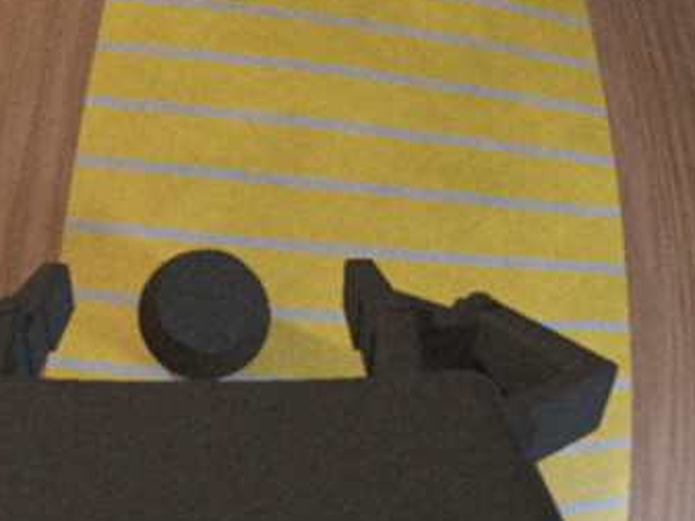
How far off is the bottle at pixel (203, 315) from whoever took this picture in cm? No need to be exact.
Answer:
About 18 cm.
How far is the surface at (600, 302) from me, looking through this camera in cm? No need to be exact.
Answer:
34 cm or so.
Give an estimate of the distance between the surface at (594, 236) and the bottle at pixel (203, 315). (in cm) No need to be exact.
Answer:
It's about 25 cm.
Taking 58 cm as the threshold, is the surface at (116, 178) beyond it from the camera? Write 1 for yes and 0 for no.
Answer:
0
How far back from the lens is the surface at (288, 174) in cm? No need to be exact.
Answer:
Roughly 31 cm.
